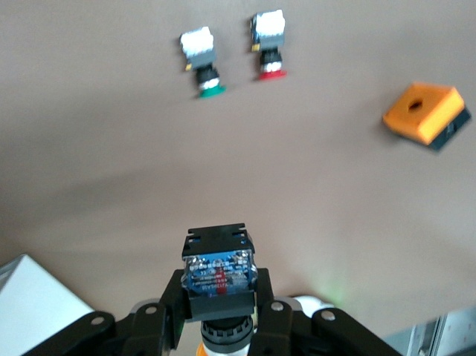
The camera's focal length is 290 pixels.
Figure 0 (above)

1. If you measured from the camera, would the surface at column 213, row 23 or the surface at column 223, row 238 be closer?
The surface at column 223, row 238.
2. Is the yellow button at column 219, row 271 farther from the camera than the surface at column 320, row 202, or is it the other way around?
The surface at column 320, row 202.
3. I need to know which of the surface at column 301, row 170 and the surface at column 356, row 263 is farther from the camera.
The surface at column 356, row 263.
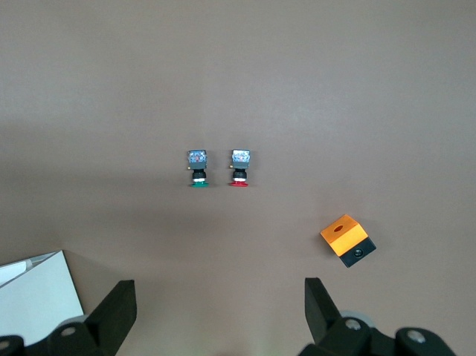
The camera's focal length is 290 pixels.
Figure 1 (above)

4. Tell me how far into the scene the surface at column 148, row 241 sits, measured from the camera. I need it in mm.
655mm.
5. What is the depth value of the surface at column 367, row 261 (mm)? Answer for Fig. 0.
618mm.
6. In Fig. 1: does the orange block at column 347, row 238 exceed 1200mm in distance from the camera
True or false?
False.
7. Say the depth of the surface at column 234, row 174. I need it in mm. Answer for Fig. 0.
448mm.
